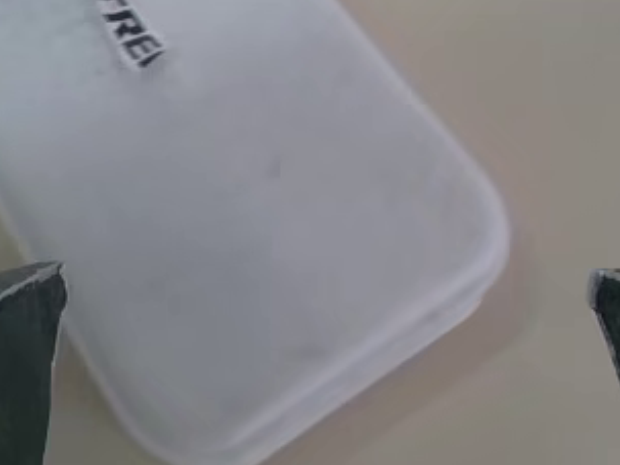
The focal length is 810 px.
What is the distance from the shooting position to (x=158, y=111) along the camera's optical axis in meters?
0.17

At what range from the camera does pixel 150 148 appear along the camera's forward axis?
0.16m

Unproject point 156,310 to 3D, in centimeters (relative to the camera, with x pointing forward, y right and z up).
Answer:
(15.4, -2.9, -1.5)

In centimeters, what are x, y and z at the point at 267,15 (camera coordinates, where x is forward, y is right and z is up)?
(17.6, -0.9, 4.8)

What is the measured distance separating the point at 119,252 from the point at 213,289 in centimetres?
2.0

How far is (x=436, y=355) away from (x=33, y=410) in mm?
92

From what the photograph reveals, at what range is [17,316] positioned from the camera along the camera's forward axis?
0.269ft

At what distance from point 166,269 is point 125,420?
2.9 cm

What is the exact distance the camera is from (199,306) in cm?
15.4

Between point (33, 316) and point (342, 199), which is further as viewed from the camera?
point (342, 199)

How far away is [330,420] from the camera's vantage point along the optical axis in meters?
0.16

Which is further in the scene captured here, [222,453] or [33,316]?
[222,453]

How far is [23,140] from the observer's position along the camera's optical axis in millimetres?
165

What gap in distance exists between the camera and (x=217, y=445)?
15.0 centimetres

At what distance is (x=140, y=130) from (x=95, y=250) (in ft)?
0.09

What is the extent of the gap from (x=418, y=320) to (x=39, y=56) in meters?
0.10

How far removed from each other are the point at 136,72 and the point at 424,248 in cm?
7.0

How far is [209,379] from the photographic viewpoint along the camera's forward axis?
0.495 ft

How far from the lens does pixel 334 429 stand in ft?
0.51

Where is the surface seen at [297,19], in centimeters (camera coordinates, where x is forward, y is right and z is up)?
(17.6, -0.3, 4.7)
